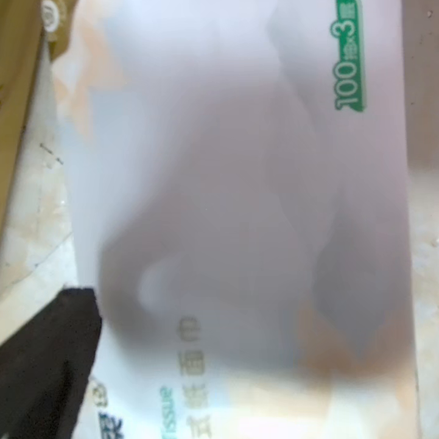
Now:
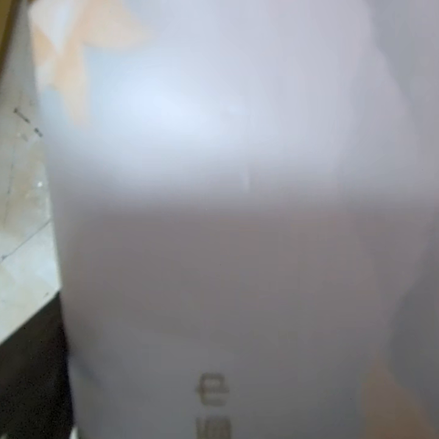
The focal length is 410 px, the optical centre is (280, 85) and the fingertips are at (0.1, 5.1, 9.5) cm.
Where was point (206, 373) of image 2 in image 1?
[184, 317]
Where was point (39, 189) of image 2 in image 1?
[62, 206]
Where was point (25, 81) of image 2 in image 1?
[48, 121]
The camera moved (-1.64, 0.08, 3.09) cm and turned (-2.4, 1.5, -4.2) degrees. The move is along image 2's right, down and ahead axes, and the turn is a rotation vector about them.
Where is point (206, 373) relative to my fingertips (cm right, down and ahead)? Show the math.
In image 1: (184, 317)
Lens distortion: small
Corrected for the turn = (184, 317) rotated by (2.4, -1.5, 4.2) degrees = (159, 289)
Disparity in y = 289 - 373 = -84 px
Pixels from centre = 289 - 85 = 204 px
Depth = (focal length × move down - pixels from centre × move ahead) / disparity = (410 × 0.08 - 204 × 3.09) / (-84) = (32.8 - 630.36) / (-84) = -597.56 / (-84) = 7.1 cm
Right of the camera ≈ -1.3 cm
Down from the camera ≈ 4.7 cm
From the fingertips = (right, down, depth) - fingertips = (-1.3, 4.7, 7.1) - (0.1, 5.1, 9.5) = (-1.4, -0.4, -2.4) cm
Between the fingers? maybe
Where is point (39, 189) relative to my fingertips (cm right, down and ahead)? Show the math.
In image 1: (62, 206)
Lens distortion: small, but non-square pixels can throw off triangulation
Depth ≈ 12.9 cm
Right of the camera ≈ -7.6 cm
Down from the camera ≈ 3.0 cm
From the fingertips = (right, down, depth) - fingertips = (-7.6, 3.0, 12.9) - (0.1, 5.1, 9.5) = (-7.7, -2.1, 3.4) cm
Between the fingers? no
